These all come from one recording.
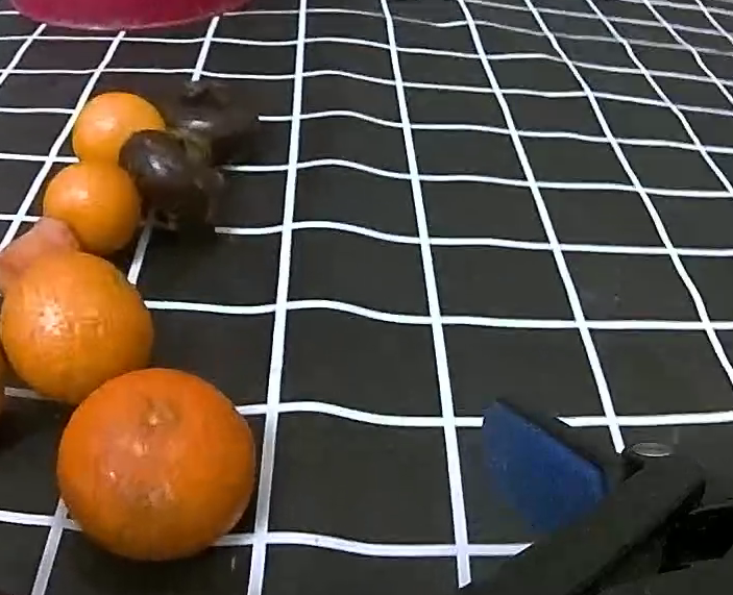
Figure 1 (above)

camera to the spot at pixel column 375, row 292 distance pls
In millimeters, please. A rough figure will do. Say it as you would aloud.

Two hundred thirty-six millimetres.

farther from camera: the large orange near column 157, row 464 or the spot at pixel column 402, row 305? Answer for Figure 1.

The spot at pixel column 402, row 305.

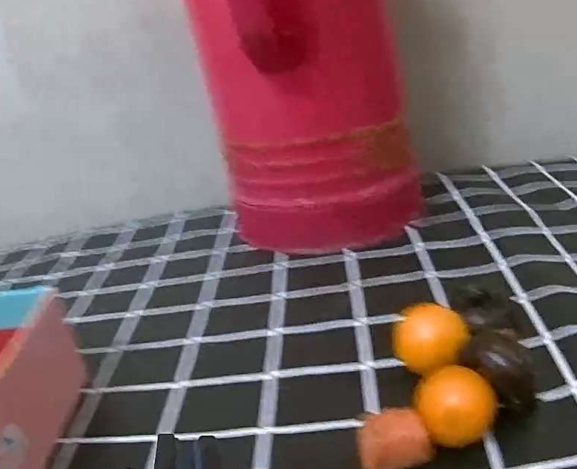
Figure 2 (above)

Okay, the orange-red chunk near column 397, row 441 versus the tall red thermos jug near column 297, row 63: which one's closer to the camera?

The orange-red chunk.

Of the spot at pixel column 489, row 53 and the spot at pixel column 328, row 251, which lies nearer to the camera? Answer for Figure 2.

The spot at pixel column 328, row 251.

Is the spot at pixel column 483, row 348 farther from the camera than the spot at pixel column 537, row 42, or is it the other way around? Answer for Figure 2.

The spot at pixel column 537, row 42.

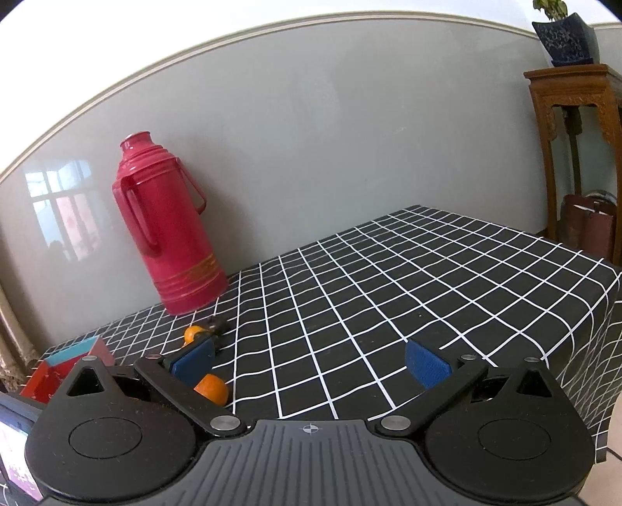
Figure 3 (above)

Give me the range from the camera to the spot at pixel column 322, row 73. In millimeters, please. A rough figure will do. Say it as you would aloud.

Five hundred sixty-three millimetres.

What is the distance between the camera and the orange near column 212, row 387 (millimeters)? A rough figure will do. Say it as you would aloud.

Two hundred fifty-eight millimetres.

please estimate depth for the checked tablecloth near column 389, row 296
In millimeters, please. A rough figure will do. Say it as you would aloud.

Three hundred sixty-seven millimetres.

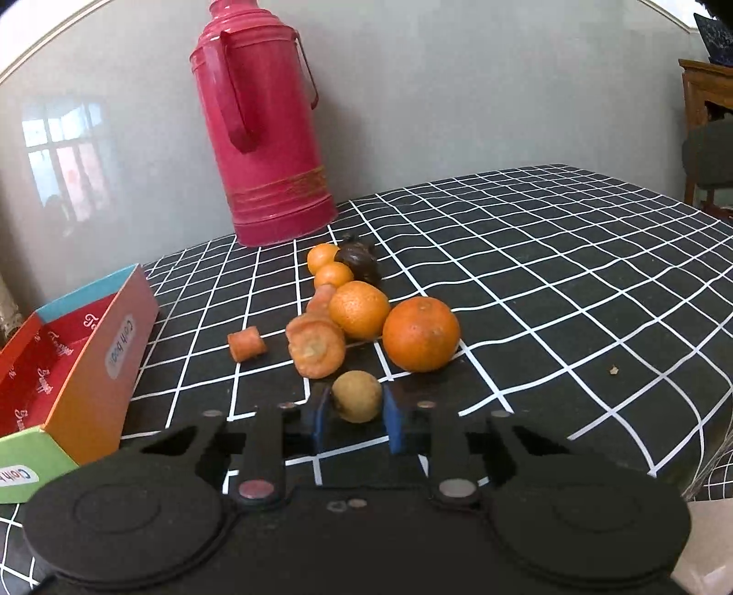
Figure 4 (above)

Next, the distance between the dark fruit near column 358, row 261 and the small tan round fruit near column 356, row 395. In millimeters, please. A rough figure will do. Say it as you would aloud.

One hundred forty millimetres.

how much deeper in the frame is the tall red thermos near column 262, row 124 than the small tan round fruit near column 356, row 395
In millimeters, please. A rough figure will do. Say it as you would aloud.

Two hundred one millimetres.

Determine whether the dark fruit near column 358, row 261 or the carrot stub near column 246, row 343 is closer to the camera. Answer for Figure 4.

The carrot stub.

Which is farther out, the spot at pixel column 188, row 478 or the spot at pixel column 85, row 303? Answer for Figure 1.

The spot at pixel column 85, row 303.

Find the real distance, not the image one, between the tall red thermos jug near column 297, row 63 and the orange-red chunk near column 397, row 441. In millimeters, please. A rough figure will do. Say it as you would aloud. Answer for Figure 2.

Two hundred twenty-eight millimetres.

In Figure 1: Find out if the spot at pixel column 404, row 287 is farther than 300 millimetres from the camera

No.

